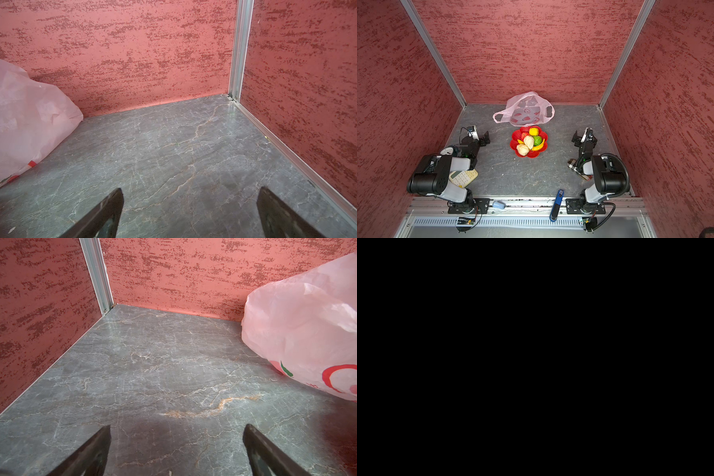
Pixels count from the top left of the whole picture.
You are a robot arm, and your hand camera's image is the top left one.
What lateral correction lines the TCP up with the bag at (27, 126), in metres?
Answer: To be in line with the bag at (27, 126), the fingertips should slide 0.301 m to the left.
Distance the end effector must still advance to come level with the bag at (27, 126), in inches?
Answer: Only counting the approach direction, the bag at (27, 126) is forward of the fingertip plane by 6.5 in.
